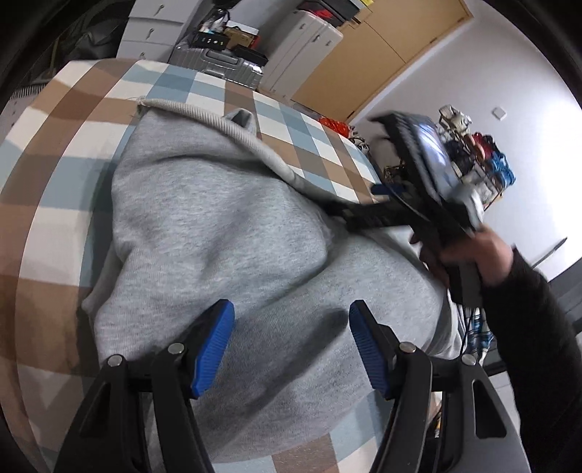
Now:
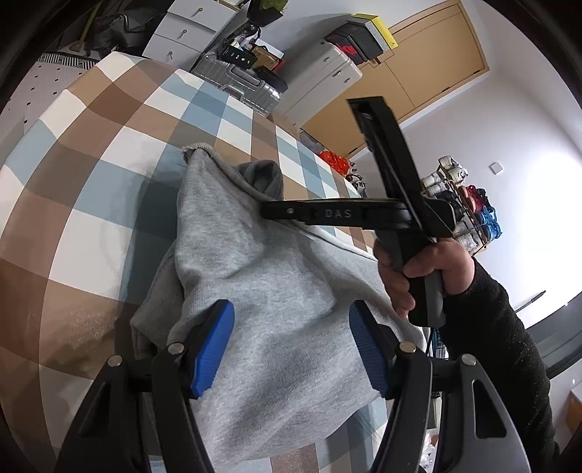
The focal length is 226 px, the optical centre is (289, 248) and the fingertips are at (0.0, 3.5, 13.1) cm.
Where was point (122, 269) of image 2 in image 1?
[82, 254]
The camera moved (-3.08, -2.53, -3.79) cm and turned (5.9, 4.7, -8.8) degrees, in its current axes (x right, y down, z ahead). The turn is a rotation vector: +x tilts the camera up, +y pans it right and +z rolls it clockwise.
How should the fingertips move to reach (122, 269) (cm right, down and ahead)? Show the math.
Same point in image 1: (82, 254)
Lens distortion: too large to triangulate
Depth ~ 13.2 cm
Right of the camera ~ -12.3 cm
Down from the camera ~ 1.6 cm
From the fingertips = (right, down, depth) - fingertips = (-12.3, 1.6, 13.2) - (0.0, 3.5, 13.1) = (-12.3, -1.9, 0.1) cm
Between the fingers? no
